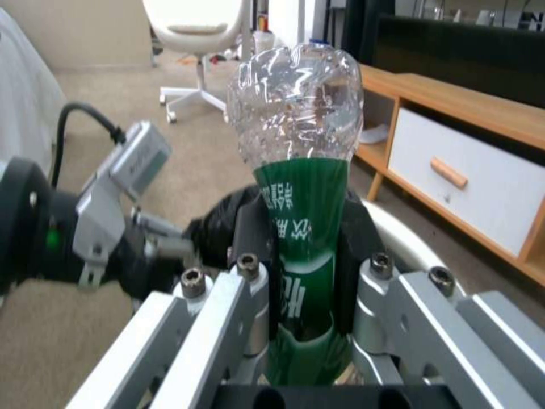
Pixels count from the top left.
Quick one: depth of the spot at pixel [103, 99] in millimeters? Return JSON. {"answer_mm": 2087}
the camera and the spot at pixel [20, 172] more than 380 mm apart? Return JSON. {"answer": false}
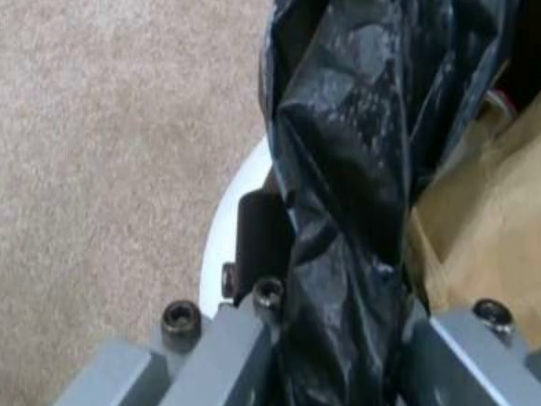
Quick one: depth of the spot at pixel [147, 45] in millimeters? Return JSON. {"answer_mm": 595}
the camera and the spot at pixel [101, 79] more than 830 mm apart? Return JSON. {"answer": false}
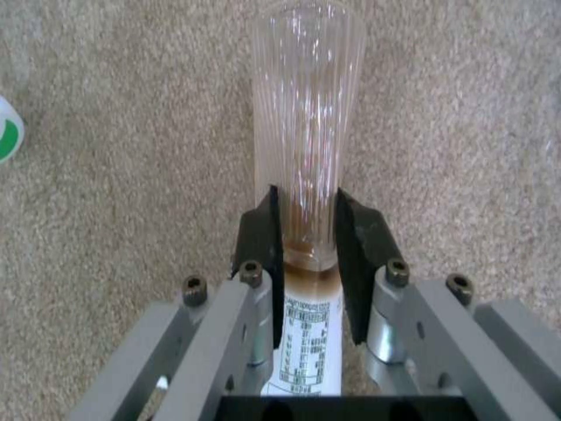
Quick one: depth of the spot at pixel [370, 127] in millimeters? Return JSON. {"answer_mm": 141}
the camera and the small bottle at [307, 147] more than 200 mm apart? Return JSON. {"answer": false}
